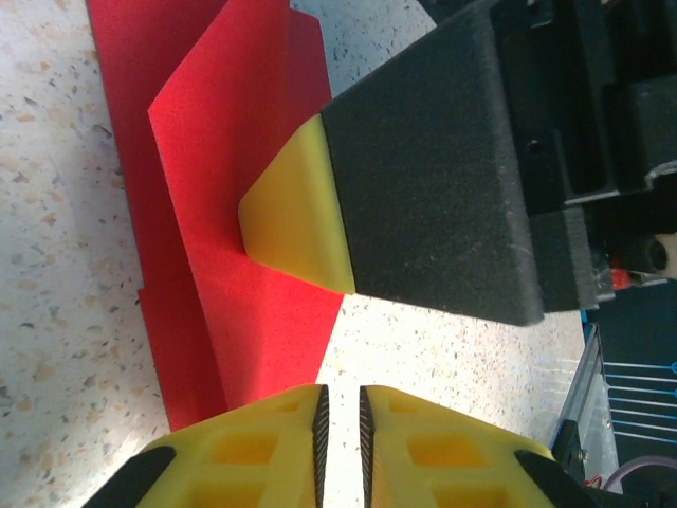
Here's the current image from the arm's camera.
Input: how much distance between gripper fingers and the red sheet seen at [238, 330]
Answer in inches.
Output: Around 1.9 inches, I'd say.
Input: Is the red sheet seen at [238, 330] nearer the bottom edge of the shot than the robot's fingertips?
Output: No.
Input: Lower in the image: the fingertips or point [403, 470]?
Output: Point [403, 470] is lower in the image.
